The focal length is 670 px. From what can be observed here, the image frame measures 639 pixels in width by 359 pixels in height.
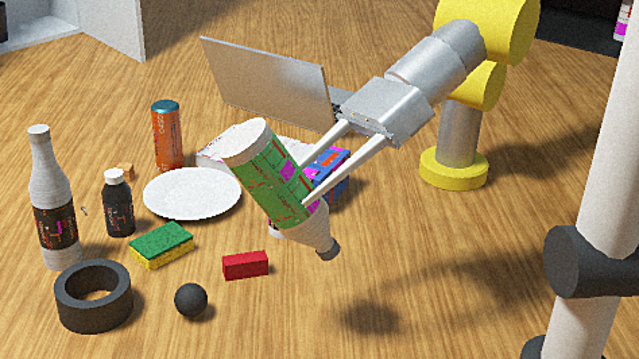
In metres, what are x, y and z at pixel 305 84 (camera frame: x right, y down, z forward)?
(-0.030, -0.185, 1.316)

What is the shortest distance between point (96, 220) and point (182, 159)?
0.722 ft

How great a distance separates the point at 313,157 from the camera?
2.862ft

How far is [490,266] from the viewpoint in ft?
3.493

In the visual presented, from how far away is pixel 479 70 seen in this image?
3.735 feet

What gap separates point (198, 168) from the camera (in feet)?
4.084

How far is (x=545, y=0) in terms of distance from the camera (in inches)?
85.96

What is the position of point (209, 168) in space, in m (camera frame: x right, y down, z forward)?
(-0.212, -0.022, 1.275)

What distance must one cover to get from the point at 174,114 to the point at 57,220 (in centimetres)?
33.0

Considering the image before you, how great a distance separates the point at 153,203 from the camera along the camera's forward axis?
1.146m

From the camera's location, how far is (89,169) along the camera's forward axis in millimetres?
1261

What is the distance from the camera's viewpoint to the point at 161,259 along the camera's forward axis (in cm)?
101.4

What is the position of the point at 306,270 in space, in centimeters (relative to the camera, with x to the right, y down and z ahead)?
(-2.2, 13.7, 103.3)

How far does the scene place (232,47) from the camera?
135.2cm
